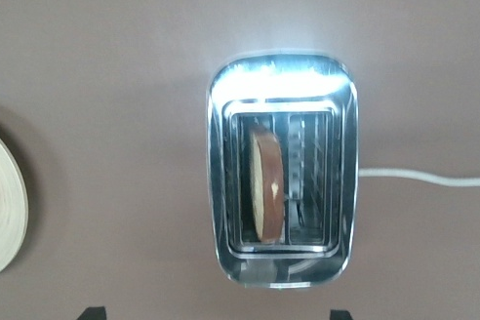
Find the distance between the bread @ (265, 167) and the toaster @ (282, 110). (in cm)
~7.1cm
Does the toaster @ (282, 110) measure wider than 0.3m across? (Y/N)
N
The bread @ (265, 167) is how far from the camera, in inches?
~13.2in
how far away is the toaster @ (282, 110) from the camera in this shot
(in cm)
~37.2cm
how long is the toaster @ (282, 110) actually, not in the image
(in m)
~0.246m
